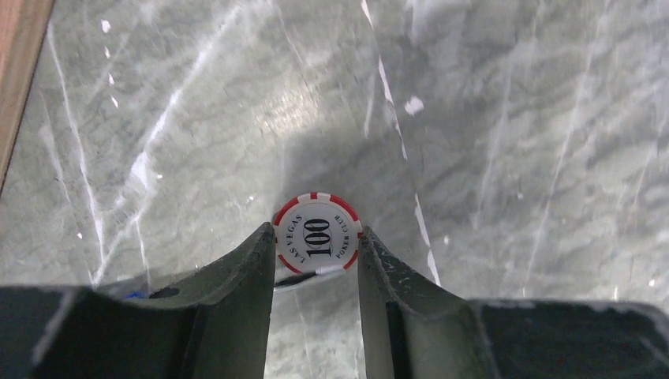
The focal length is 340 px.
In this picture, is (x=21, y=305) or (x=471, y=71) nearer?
(x=21, y=305)

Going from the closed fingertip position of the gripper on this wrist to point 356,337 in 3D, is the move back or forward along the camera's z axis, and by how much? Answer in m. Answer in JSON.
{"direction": "forward", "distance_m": 0.019}

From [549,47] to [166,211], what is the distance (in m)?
0.174

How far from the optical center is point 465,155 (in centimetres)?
14.2

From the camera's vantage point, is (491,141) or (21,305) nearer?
(21,305)

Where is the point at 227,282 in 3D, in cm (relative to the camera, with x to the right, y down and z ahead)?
(-2.6, 2.2, 8.4)

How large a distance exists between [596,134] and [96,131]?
0.691ft

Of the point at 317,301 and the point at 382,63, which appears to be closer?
the point at 382,63

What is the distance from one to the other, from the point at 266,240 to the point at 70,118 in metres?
0.106

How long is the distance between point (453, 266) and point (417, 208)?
0.033 metres

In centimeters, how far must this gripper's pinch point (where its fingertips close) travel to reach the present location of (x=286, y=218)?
1.6

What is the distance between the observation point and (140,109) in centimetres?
14.4

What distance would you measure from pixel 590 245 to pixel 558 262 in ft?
0.050

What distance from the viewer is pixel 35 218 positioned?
0.523 feet

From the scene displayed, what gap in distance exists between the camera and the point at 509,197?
0.146 metres

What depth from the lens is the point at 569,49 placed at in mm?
130

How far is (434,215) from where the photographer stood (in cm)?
15.0

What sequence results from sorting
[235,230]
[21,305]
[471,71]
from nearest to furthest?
[21,305]
[471,71]
[235,230]

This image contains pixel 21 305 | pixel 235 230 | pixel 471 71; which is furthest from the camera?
pixel 235 230

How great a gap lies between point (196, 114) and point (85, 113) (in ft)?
0.161

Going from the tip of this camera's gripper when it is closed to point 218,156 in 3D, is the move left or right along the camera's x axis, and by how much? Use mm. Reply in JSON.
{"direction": "left", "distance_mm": 44}

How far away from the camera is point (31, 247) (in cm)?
16.3

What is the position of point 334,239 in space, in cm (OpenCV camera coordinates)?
(0.1, 2.1, 15.2)

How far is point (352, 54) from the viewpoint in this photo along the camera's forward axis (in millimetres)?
134

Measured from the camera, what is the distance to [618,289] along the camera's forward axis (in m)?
0.155

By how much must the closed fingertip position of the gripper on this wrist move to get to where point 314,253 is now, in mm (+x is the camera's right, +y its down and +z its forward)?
(-3, 10, 4)

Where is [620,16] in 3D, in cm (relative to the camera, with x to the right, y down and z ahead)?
(10.7, -6.5, 12.6)
